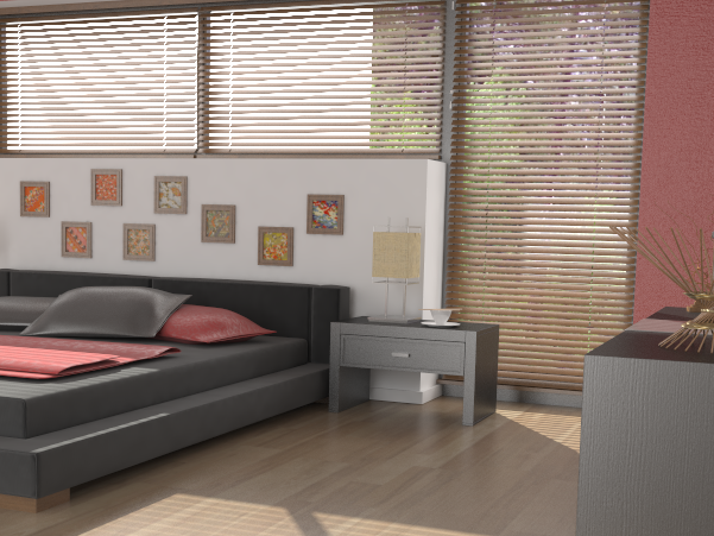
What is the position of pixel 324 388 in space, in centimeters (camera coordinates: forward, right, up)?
(497, -15, -57)

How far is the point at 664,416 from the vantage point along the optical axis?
7.32 feet

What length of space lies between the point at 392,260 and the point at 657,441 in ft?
8.99

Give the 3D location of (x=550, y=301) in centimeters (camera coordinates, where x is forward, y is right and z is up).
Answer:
(521, 96, -17)

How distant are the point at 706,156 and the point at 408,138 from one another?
149cm

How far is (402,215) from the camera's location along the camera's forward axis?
5.20 metres

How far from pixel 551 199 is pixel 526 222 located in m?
0.17

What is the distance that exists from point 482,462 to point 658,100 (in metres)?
1.97

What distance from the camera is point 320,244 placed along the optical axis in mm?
5370

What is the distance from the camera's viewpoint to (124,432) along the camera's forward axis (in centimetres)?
346

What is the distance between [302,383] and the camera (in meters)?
4.74

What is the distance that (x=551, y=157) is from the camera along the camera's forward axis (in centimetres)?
520

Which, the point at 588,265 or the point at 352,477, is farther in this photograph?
the point at 588,265

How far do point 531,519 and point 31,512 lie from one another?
58.9 inches

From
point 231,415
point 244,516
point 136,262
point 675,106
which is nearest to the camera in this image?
point 244,516

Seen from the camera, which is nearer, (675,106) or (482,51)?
(675,106)

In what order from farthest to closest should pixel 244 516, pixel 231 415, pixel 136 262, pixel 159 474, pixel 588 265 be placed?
1. pixel 136 262
2. pixel 588 265
3. pixel 231 415
4. pixel 159 474
5. pixel 244 516

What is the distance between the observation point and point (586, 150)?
5136 millimetres

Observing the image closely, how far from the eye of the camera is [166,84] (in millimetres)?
6072

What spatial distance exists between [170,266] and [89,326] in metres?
0.89

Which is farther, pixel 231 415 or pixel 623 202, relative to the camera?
pixel 623 202

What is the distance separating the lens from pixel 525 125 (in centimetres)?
530

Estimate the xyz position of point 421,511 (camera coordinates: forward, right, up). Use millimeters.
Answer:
(3210, 198, -751)
